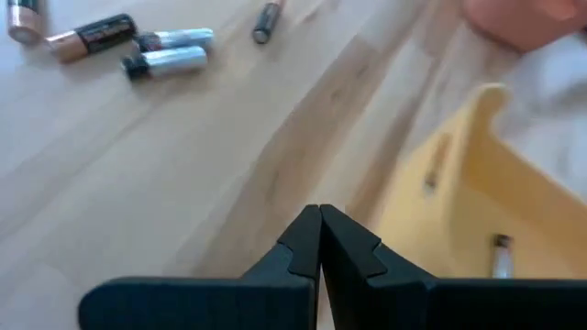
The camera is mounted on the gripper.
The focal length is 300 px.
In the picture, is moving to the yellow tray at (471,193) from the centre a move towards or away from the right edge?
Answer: towards
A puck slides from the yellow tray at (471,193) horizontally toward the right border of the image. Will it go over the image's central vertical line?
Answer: no
